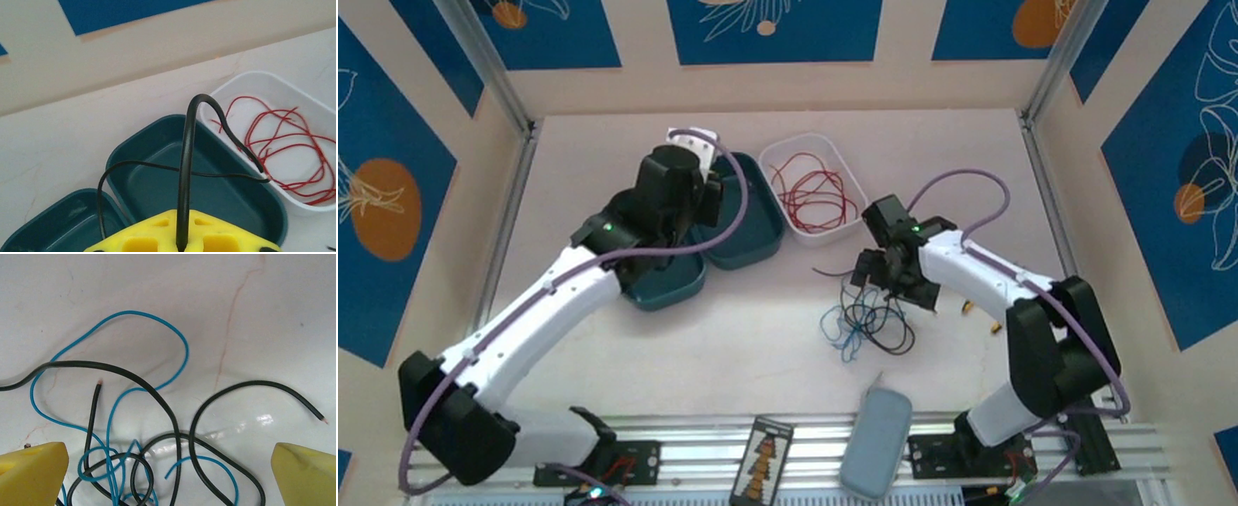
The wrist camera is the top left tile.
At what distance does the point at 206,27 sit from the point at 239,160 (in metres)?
0.31

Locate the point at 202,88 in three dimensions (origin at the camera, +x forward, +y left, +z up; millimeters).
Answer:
(514, -74, 79)

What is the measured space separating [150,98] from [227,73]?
174 millimetres

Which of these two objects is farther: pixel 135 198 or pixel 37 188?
pixel 37 188

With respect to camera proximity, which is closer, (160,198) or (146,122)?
(160,198)

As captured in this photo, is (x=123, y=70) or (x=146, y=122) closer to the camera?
(x=146, y=122)

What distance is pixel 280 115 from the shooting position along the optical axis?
17.34 inches

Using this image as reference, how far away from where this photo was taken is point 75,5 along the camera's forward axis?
1.384 ft

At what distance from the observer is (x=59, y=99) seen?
560 mm

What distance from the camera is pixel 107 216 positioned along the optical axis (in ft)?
1.23

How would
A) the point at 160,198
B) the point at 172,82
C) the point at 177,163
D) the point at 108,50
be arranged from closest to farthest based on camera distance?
the point at 160,198 → the point at 177,163 → the point at 108,50 → the point at 172,82

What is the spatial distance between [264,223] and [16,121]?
519mm

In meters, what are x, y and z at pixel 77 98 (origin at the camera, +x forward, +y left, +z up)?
(0.546, 0.199, 0.059)

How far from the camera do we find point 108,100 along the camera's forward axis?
1.738 feet

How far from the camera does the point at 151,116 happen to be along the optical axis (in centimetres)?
48.6

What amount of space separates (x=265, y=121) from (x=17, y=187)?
45.7cm

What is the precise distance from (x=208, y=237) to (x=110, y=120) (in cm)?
44.8

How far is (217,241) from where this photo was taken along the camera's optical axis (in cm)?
7.0

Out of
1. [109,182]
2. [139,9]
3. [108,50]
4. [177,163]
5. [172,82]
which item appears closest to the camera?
[109,182]

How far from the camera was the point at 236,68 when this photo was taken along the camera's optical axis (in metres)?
0.53

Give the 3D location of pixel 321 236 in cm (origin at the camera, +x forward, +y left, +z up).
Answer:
(31.9, -21.0, -15.1)

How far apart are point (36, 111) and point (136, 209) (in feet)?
1.08

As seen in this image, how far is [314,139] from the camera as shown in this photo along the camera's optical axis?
397mm
